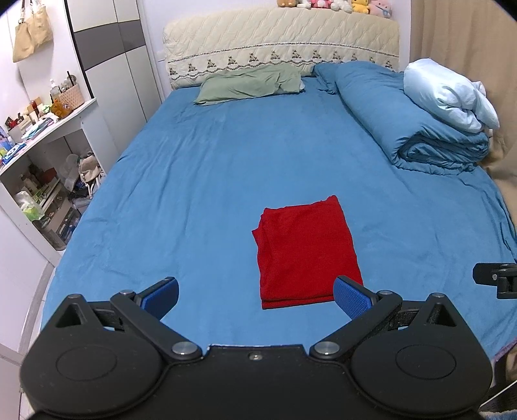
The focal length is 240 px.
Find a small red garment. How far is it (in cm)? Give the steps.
Pixel: (307, 252)
Edges: (257, 262), (353, 244)
Size in the image = √((353 − 257)² + (262 − 244)²) = 98 px
True size ≈ 23.0 cm
Depth = focal length × true size / size in the image = 240 × 23.0 / 98 = 56.3 cm
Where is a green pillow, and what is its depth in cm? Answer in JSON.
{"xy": [249, 85], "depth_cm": 126.0}
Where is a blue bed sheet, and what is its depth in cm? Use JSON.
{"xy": [200, 181], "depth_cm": 77.2}
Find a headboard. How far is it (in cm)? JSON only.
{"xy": [281, 42], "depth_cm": 134.2}
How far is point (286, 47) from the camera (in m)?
1.359
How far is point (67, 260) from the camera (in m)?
0.555
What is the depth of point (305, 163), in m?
0.776
